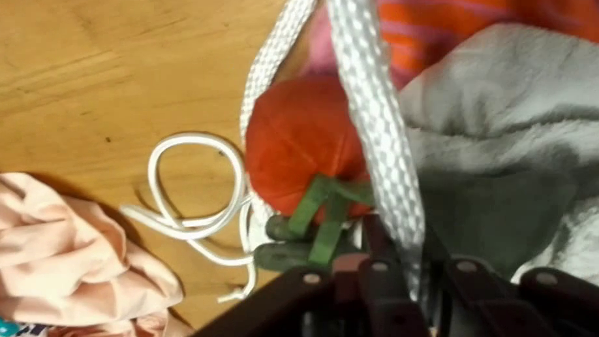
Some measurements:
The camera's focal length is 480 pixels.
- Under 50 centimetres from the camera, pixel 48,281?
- yes
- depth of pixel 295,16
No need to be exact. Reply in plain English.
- Around 24 centimetres.
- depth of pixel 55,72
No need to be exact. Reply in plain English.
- About 33 centimetres from the camera.
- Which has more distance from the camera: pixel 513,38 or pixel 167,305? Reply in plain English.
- Pixel 167,305 is the more distant one.
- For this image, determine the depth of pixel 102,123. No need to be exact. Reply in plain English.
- Roughly 35 centimetres from the viewpoint.
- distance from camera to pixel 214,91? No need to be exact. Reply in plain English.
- Roughly 30 centimetres.
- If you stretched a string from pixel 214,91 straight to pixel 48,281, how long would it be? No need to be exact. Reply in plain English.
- Roughly 26 centimetres.
